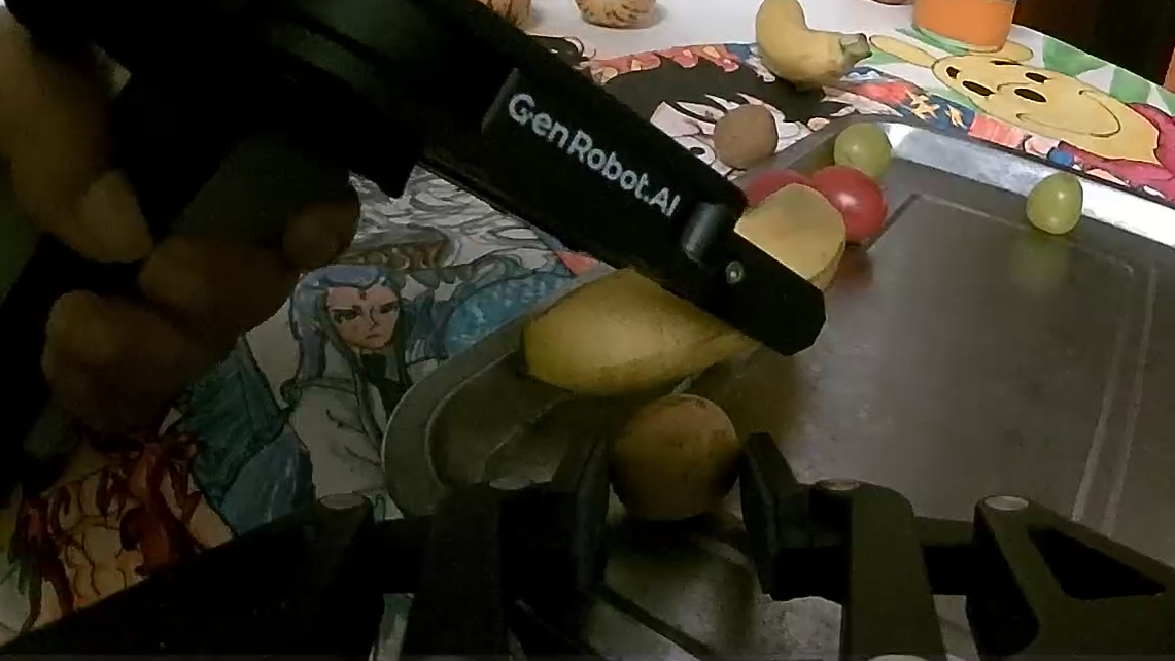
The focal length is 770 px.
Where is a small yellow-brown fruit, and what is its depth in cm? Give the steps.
Location: (677, 453)
Endpoints: (658, 522), (689, 393)
Apparent size = √((689 - 658)² + (522 - 393)²) = 133 px
Actual size ≈ 2.6 cm
Depth = focal length · actual size / apparent size = 770 · 2.6 / 133 = 15.1 cm
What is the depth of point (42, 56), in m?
0.091
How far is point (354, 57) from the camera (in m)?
0.096
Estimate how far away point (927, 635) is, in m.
0.061
